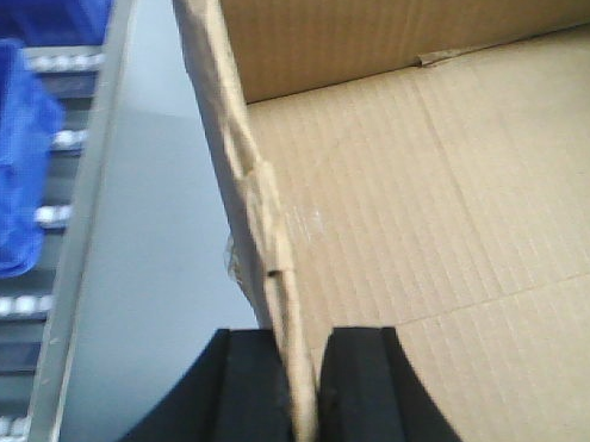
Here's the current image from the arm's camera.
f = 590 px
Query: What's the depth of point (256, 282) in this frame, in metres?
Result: Looks like 0.107 metres.
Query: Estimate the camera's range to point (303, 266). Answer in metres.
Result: 0.297 metres from the camera.
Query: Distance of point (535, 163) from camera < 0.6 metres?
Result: Yes.
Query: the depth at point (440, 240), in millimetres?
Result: Somewhere near 302 millimetres.
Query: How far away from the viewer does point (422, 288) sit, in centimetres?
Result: Its depth is about 29.2 centimetres.
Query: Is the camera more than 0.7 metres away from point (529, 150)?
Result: No.
